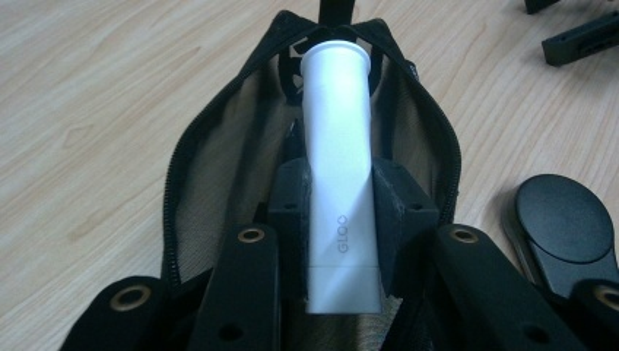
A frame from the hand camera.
[request] Which one is less deep in the scene, point (342, 25) or the white glue stick seen at (336, 167)?
[reply] The white glue stick seen at (336, 167).
[request] Which one is less deep in the scene, point (494, 18) or point (118, 242)?
[reply] Point (118, 242).
[request] Which one is less deep in the scene, point (189, 47) or point (161, 139)?
[reply] Point (161, 139).
[request] Which one is less deep in the scene, point (276, 136) or point (305, 24)?
[reply] Point (305, 24).
[request] How far apart, point to point, are point (494, 18) and the white glue stick seen at (336, 167)? No need to be exact. Say it as you would aloud.
[reply] Ten inches.
[request] how far apart point (189, 47) and point (305, 24)
No need to be exact. Say it as you would aloud.
[reply] Five inches.
[request] Straight-line distance, point (118, 242) to point (276, 136)? No need to be exact. Say it as you would aloud.
[reply] Four inches.
[request] If you measured straight from point (342, 25) to point (161, 139) with a ruler, what would you get? No need to be exact. Say it as you would aloud.
[reply] Five inches.
